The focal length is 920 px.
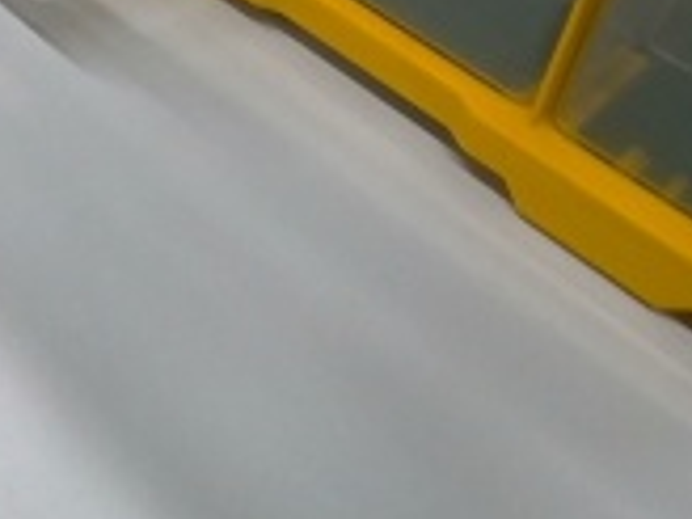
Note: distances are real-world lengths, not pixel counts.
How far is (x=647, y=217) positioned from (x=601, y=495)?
7.6 centimetres

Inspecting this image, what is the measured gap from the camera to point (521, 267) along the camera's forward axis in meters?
0.27

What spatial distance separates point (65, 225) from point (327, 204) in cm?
7.4

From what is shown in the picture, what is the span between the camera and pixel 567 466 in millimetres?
227

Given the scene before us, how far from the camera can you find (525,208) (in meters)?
0.28

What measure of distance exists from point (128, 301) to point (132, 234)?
0.02m

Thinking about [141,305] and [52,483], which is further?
[141,305]

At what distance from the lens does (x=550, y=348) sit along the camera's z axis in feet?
0.82

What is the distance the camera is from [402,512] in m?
0.21

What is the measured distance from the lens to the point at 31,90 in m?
0.28

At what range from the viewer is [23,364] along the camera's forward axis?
0.713ft

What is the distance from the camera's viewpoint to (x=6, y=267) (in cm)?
23.4

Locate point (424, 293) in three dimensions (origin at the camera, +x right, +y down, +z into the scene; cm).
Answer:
(2.1, 0.9, 25.5)

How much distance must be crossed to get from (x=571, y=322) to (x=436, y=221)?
4.9 cm

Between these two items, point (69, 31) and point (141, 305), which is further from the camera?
point (69, 31)

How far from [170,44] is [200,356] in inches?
5.02

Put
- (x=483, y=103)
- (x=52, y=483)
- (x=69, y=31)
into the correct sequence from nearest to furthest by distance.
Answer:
(x=52, y=483) → (x=483, y=103) → (x=69, y=31)

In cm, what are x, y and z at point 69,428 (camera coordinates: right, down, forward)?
(-6.2, 3.8, 20.9)

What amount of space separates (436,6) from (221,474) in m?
0.15

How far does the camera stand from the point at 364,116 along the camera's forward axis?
0.986ft

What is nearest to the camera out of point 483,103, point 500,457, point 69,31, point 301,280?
point 500,457

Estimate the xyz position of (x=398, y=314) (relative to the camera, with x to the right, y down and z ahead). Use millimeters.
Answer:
(14, 14, 248)

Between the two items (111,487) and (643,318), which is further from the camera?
(643,318)
